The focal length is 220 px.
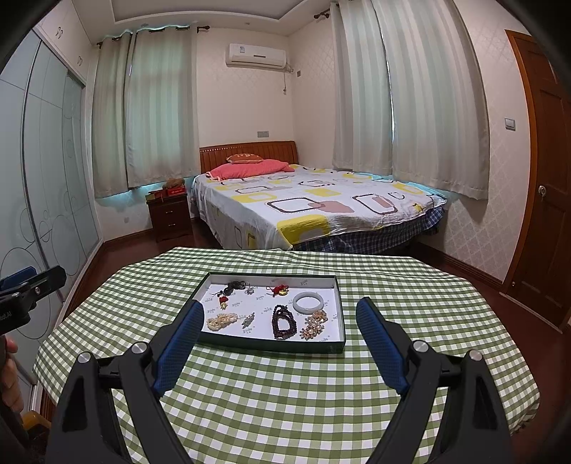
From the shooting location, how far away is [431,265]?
1456 millimetres

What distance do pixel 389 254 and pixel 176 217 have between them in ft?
6.785

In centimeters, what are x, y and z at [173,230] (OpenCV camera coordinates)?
(-116.5, -15.9, 222.5)

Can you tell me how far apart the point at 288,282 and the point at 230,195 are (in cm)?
92.7

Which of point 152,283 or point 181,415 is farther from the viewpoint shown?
point 152,283

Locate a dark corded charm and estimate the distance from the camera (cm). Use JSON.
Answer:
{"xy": [233, 285], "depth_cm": 54.4}

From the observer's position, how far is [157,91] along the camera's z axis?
1.769 m

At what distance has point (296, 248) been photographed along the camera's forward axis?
2.670ft

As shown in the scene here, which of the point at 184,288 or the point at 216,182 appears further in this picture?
the point at 216,182

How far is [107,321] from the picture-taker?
40.6 centimetres

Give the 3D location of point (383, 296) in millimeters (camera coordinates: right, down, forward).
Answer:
(252, 124, 477)

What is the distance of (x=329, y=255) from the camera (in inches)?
28.51

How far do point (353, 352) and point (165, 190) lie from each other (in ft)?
7.838

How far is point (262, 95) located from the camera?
2.499 metres

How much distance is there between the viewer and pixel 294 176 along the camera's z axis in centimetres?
199.3

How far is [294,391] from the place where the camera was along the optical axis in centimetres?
28.2

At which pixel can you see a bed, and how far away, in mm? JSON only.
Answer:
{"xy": [314, 210], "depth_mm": 907}

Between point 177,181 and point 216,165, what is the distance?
0.565 metres

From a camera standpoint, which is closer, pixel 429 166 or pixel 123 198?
pixel 429 166
